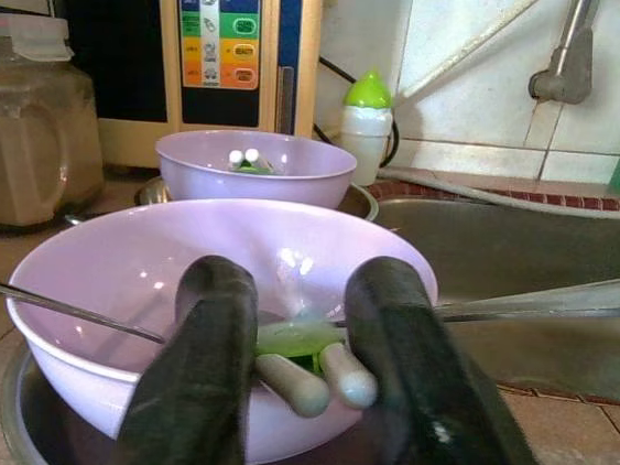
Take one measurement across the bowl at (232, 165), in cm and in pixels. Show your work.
Real size: about 12.7 cm
Opposite edges: (160, 161), (351, 173)
Apparent size = sqrt((351 - 160)^2 + (173 - 161)^2) = 191 px
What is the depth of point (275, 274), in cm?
22.6
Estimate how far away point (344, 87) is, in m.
0.53
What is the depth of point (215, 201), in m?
0.23
